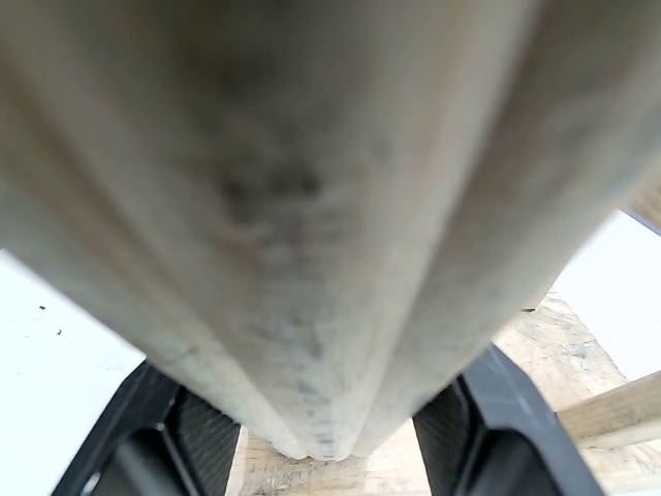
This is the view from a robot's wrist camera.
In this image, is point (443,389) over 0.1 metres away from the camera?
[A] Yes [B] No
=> [B] No
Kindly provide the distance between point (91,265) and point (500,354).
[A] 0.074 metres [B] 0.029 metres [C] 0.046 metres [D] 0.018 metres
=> [A] 0.074 metres
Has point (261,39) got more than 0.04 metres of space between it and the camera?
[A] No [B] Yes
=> [A] No
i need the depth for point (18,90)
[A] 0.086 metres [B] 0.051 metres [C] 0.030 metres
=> [C] 0.030 metres
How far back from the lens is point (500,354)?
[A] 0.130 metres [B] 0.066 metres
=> [B] 0.066 metres
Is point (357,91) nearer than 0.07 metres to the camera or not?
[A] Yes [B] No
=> [A] Yes
